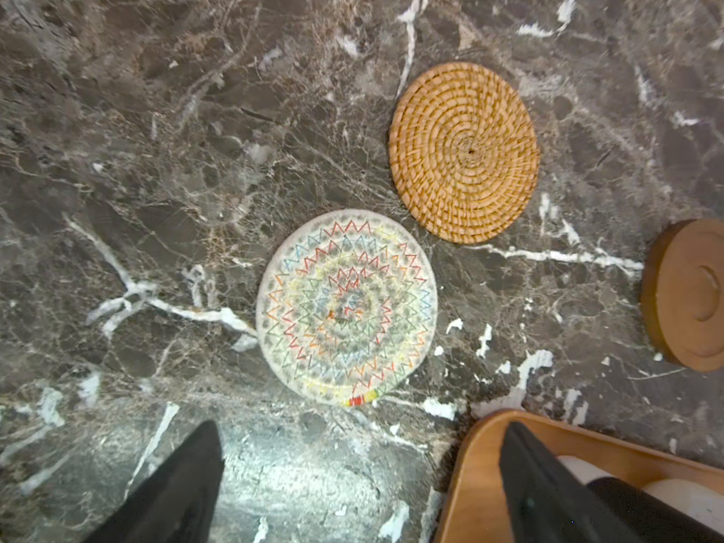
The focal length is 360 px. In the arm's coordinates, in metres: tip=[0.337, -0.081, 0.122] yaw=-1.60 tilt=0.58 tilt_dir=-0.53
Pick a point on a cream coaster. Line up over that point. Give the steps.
Cream coaster: at (347, 305)
Spot straight below the gripper: (302, 342)
Gap right in the image: about 0.025 m
Gap up in the image: about 0.018 m
Image right, in the arm's axes = (cos(yaw), sin(yaw)) = (cos(-1.60), sin(-1.60)) = (-0.029, -1.000)
Image up, in the arm's axes = (-sin(yaw), cos(yaw)) = (1.000, -0.029)
Move = gap right * image right + gap up * image up = 0.025 * (-0.029, -1.000) + 0.018 * (1.000, -0.029) = (0.017, -0.026) m
Goal = tip + move = (0.337, -0.081) + (0.017, -0.026) = (0.354, -0.107) m
Distance to move = sqrt(0.017^2 + (-0.026)^2) = 0.031 m
Lined up before moving (within 0.02 m)? 0.031 >= 0.02, so no
